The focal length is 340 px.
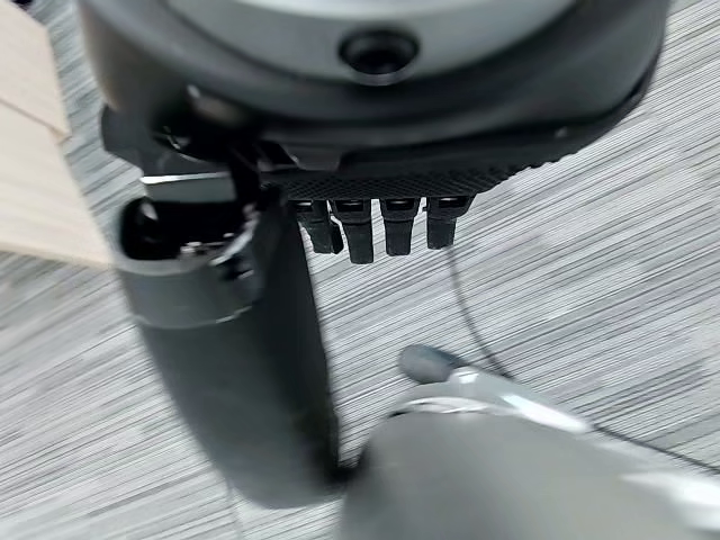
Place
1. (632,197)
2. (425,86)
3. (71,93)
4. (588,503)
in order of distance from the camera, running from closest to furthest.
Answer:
(425,86), (588,503), (632,197), (71,93)

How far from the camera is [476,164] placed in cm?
6.1

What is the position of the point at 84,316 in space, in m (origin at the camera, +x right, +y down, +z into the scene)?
(-0.538, 0.070, 0.665)

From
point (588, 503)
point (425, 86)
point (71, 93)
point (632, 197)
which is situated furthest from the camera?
point (71, 93)

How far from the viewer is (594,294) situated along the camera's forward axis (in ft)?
1.662

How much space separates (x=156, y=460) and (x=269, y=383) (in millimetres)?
694

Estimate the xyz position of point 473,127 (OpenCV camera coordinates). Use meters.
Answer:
(0.017, -0.023, 0.051)

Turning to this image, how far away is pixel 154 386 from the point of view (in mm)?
615

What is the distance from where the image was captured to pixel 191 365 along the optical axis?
0.069 metres

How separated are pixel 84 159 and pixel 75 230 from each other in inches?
8.37

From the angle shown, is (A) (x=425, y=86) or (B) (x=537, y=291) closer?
(A) (x=425, y=86)

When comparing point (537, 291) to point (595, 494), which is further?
point (537, 291)

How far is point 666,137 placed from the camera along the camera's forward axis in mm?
502

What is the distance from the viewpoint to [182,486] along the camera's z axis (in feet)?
1.934

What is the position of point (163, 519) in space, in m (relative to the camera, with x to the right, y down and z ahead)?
(-0.343, 0.418, 0.593)

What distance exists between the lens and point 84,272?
26.50 inches

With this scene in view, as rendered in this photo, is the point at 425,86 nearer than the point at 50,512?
Yes

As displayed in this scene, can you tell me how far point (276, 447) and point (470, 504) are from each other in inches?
2.11

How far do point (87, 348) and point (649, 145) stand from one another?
1.031 m

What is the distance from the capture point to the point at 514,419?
131 millimetres

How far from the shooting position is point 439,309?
0.543 metres

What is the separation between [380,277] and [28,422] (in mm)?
774

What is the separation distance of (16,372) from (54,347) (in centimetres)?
12.1
